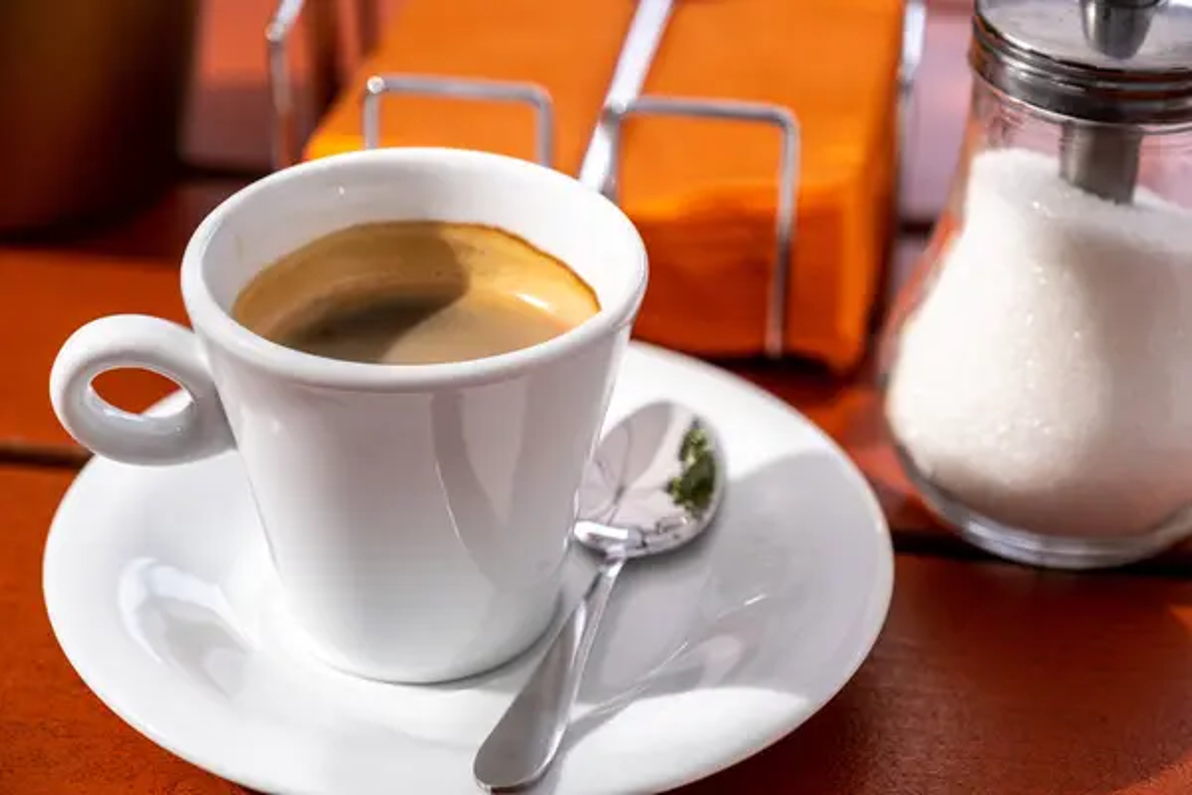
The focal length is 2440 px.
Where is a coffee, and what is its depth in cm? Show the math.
Pixel: (416, 293)
Endpoints: (237, 301), (591, 293)
Size in pixels = √((591 − 237)² + (301 − 293)²) = 354 px
Real size ≈ 5.8 cm
Distance from the camera = focal length × real size ÷ size in pixels = 2440 × 5.8 ÷ 354 = 40.0 cm
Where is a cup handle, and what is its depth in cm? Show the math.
Pixel: (128, 426)
Endpoints: (58, 352), (233, 442)
Size in pixels = √((233 − 58)² + (442 − 352)²) = 197 px
Real size ≈ 2.9 cm
Distance from the camera = focal length × real size ÷ size in pixels = 2440 × 2.9 ÷ 197 = 35.9 cm
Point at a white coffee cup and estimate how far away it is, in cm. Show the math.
Pixel: (384, 442)
Endpoints: (211, 215), (551, 615)
Size in pixels = √((551 − 211)² + (615 − 215)²) = 525 px
Real size ≈ 7.8 cm
Distance from the camera = focal length × real size ÷ size in pixels = 2440 × 7.8 ÷ 525 = 36.3 cm
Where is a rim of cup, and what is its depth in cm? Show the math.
Pixel: (396, 374)
Endpoints: (185, 295), (646, 279)
Size in pixels = √((646 − 185)² + (295 − 279)²) = 461 px
Real size ≈ 6.4 cm
Distance from the camera = focal length × real size ÷ size in pixels = 2440 × 6.4 ÷ 461 = 33.9 cm
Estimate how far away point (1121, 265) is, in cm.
39.0
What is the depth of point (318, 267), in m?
0.397
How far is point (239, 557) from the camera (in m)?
0.398
